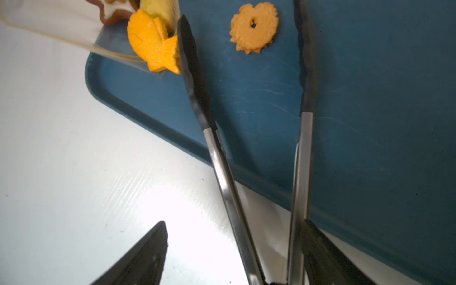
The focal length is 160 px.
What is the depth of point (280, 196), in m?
0.126
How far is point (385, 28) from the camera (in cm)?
12.9
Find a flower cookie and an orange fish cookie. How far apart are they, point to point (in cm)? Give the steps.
Flower cookie: at (254, 31), depth ≈ 14.0 cm
Orange fish cookie: at (152, 41), depth ≈ 14.2 cm
Offset across the image ≈ 9.1 cm
Depth offset = 14.2 - 14.0 = 0.2 cm
Distance = √(offset across the image² + depth offset²) = √(9.1² + 0.2²) = 9.1 cm
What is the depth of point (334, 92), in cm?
12.9
